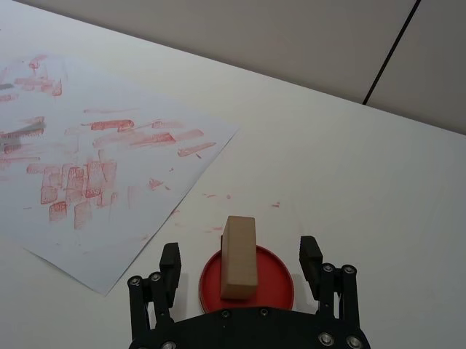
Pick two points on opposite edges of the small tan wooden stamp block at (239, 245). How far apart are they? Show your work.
Actual size ≈ 5.3 cm
Endpoints: (239, 216), (239, 299)
Size in the image = 299 - 216 = 83 px
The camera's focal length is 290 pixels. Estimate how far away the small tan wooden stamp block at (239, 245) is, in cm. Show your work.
Depth = focal length · actual size / size in the image = 290 · 5.3 / 83 = 18.5 cm
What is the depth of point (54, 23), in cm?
44.2
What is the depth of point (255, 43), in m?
0.400
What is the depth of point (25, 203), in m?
0.231
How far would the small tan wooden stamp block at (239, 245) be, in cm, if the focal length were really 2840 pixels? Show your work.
Depth = focal length · actual size / size in the image = 2840 · 5.3 / 83 = 181.3 cm
